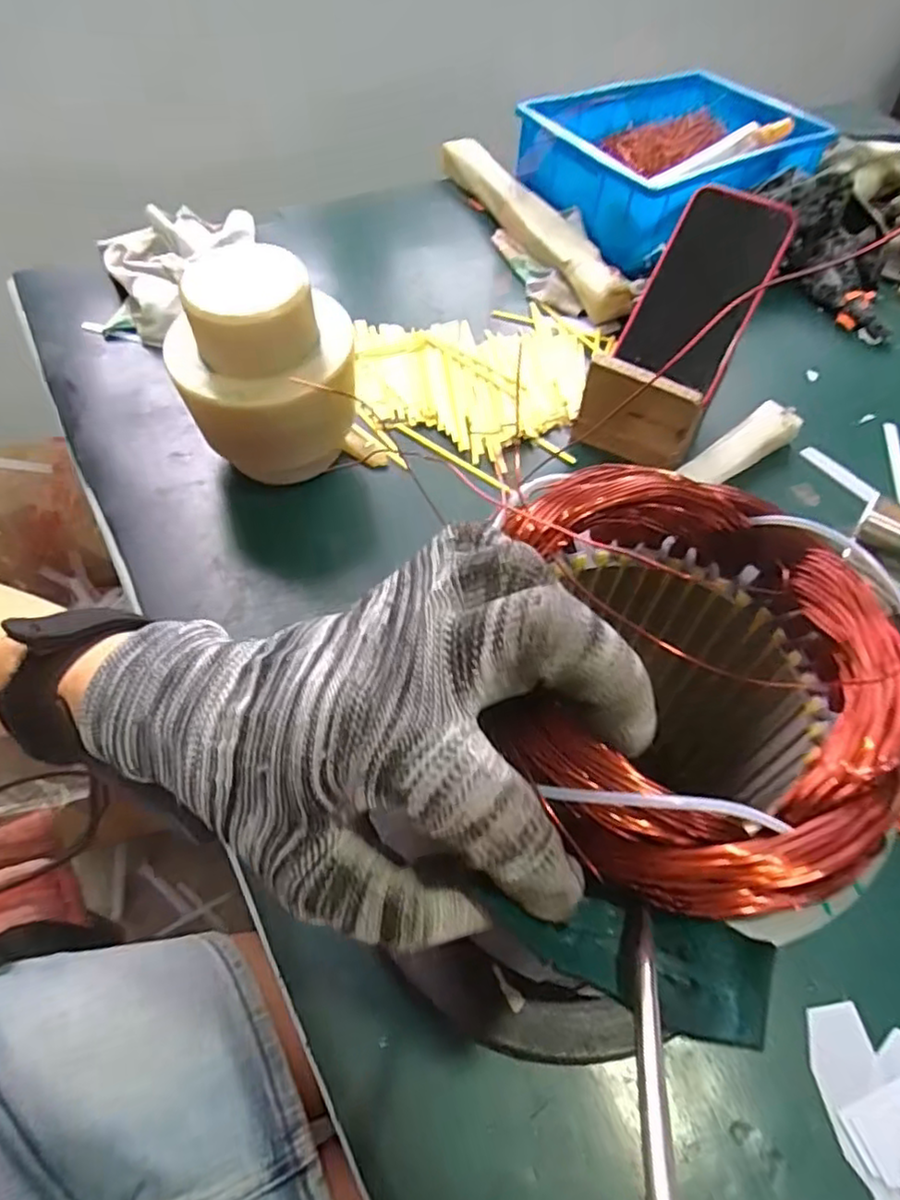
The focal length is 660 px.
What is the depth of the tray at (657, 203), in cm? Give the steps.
Endpoints: (518, 137), (836, 137)
Real size ≈ 33.0 cm
Size in pixels = 836 - 518 = 318 px
Distance = focal length × real size / size in pixels = 660 × 33.0 / 318 = 68.5 cm
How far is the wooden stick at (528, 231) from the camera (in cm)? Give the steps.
Endpoints: (453, 140), (626, 316)
Real size ≈ 24.3 cm
Size in pixels = √((626 - 453)² + (316 - 140)²) = 247 px
Distance = focal length × real size / size in pixels = 660 × 24.3 / 247 = 64.9 cm
